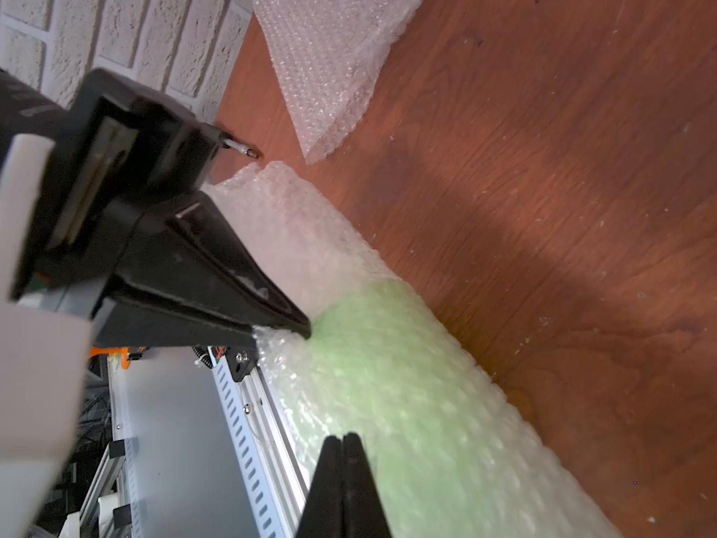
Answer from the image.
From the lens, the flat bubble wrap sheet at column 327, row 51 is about 29.3 centimeters away.
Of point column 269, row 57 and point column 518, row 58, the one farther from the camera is point column 269, row 57.
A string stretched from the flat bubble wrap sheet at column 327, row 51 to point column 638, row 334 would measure 29.3 centimeters.
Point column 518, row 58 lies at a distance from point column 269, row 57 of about 31.4 centimeters.
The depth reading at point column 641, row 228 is 14.8 centimeters.
